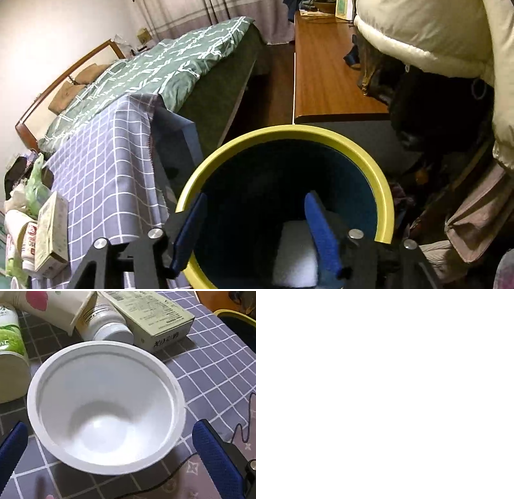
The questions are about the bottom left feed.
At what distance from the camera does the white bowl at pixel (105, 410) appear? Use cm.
about 17.0 cm
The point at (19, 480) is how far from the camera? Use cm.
about 12.1 cm
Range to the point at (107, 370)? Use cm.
about 15.4 cm
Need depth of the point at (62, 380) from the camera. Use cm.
about 13.5 cm
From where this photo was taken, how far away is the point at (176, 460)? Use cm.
about 15.4 cm
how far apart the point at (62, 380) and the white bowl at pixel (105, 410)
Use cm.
about 4.9 cm
